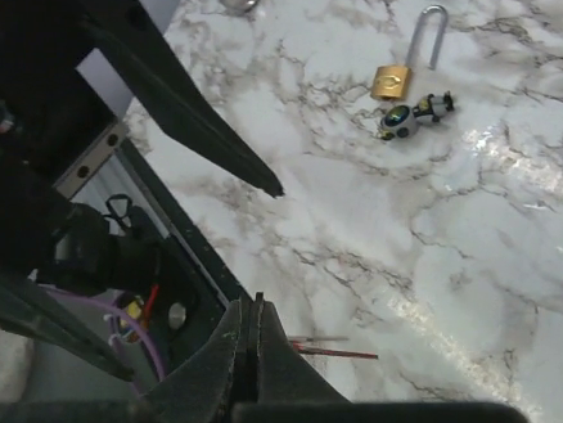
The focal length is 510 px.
In terms of distance to the camera, between the spot at column 562, row 151 and the spot at column 426, row 116 the larger belongs to the spot at column 426, row 116.
From the camera's viewpoint, the farther of the spot at column 44, row 16 and the spot at column 312, row 320 is the spot at column 312, row 320.
The distance between the camera and the spot at column 392, row 333 comes out to thirty-eight centimetres.
Between the spot at column 562, row 151 and the spot at column 392, row 333, the distance is seventeen centimetres.
The camera is separated from the spot at column 303, row 282 by forty-five centimetres.
The estimated depth of the spot at column 491, row 198 from the camera is thirty-five centimetres.
